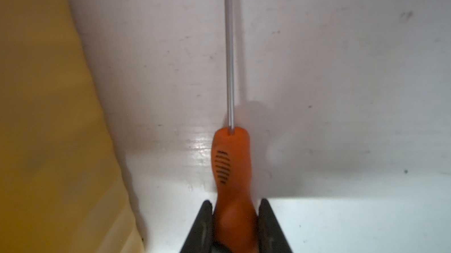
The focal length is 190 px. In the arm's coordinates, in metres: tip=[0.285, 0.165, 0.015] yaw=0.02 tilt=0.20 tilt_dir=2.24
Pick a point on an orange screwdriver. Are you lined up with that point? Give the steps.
Orange screwdriver: pixel (234, 216)
Where the gripper would land: (233, 209)
Gap right in the picture ≈ 0.002 m
Gap up in the picture ≈ 0.012 m (as if seen from straight overhead; perspective puts the point's pixel below the landing spot)
Picture right, in the arm's axes = (cos(yaw), sin(yaw)) = (cos(0.02), sin(0.02)) = (1.000, 0.020)
Picture up, in the arm's axes = (-sin(yaw), cos(yaw)) = (-0.020, 1.000)
Move = gap right × picture right + gap up × picture up = 0.002 × (1.000, 0.020) + 0.012 × (-0.020, 1.000) = (0.002, 0.012) m
Target = tip + move = (0.285, 0.165) + (0.002, 0.012) = (0.287, 0.177) m
Length of the move = √(0.002² + 0.012²) = 0.012 m
Lined up (within 0.02 m)? 0.012 < 0.02, so yes
